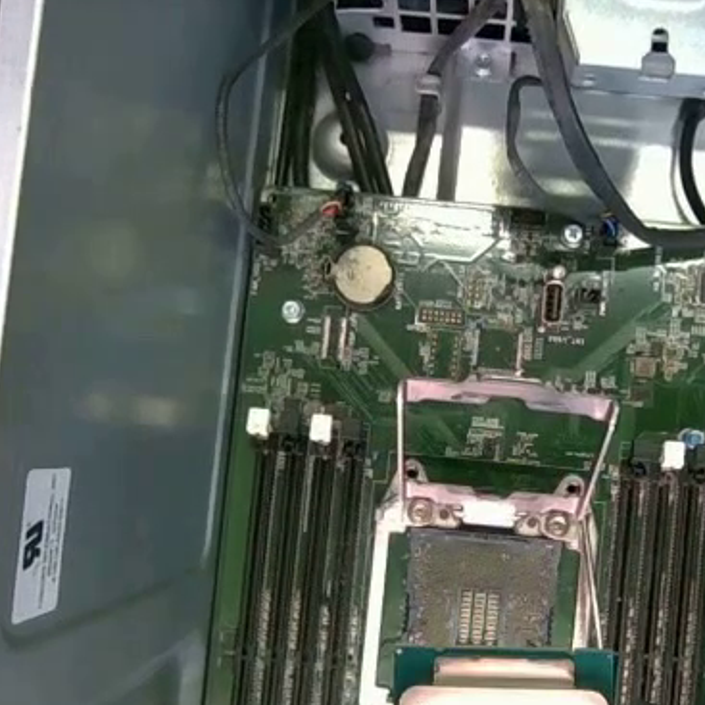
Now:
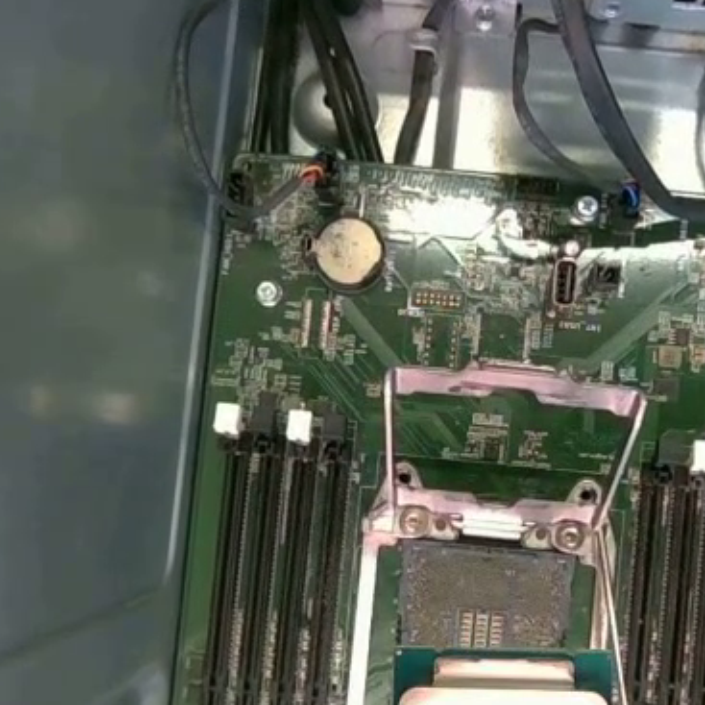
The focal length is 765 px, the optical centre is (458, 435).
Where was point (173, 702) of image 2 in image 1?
[209, 670]
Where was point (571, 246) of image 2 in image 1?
[558, 271]
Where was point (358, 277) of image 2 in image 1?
[371, 297]
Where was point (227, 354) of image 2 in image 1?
[256, 364]
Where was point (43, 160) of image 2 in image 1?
[121, 212]
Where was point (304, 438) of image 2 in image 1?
[325, 439]
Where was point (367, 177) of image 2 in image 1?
[379, 208]
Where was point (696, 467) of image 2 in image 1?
[666, 464]
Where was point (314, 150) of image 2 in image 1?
[331, 183]
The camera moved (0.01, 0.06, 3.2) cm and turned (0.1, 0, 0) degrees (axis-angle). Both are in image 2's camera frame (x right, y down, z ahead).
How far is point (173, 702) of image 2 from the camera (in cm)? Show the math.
Match in image 1: (209, 670)
Lens distortion: small
Corrected for the turn = (209, 670) rotated by (-0.1, 0, 0) degrees = (209, 671)
Disparity in x = 209 - 173 = 36 px
Pixels from centre = 209 - 458 = -249 px
Depth = (focal length * move right - pixels from centre * move ahead) / disparity = (765 * 0.01 - (-249) * 3.2) / 36 = (7.65 - (-796.8)) / 36 = 804.45 / 36 = 22.3 cm
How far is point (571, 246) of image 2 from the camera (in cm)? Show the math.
Match in image 1: (558, 271)
Lens distortion: small
Corrected for the turn = (558, 271) rotated by (-0.1, 0, 0) degrees = (558, 272)
Disparity in y = 272 - 246 = 26 px
Pixels from centre = 272 - 435 = -163 px
Depth = (focal length * move down - pixels from centre * move ahead) / disparity = (765 * 0.06 - (-163) * 3.2) / 26 = (45.9 - (-521.6)) / 26 = 567.5 / 26 = 21.8 cm
